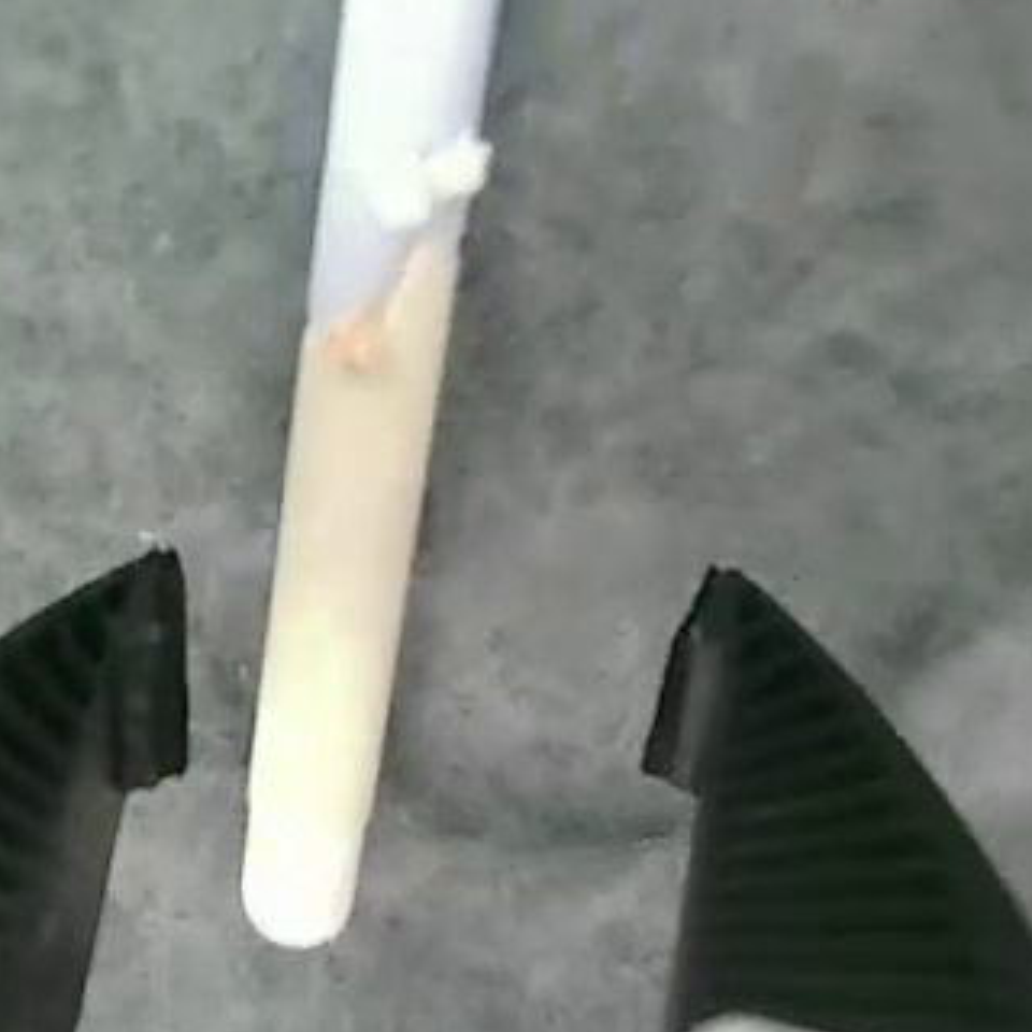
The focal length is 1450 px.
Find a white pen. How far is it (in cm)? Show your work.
Position in the image: (391, 246)
Edges: (314, 260), (455, 278)
Size in pixels = √((455 − 314)² + (278 − 260)²) = 142 px
Real size ≈ 1.2 cm
Depth = focal length × real size / size in pixels = 1450 × 1.2 / 142 = 12.3 cm
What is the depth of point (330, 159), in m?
0.121
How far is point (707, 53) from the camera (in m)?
0.123
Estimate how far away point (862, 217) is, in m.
0.128
